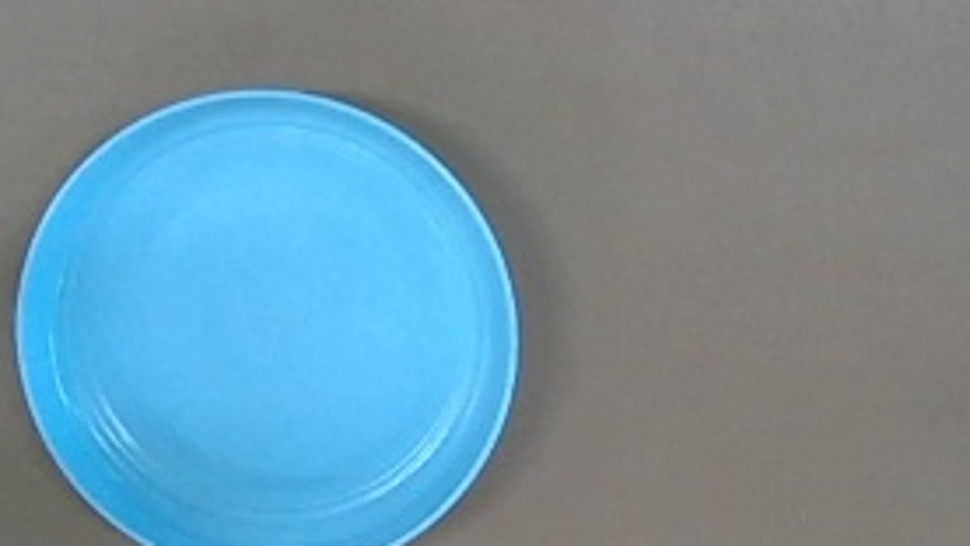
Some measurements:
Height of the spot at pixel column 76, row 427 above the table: 0.02 m
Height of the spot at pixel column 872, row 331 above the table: 0.00 m
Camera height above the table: 0.54 m
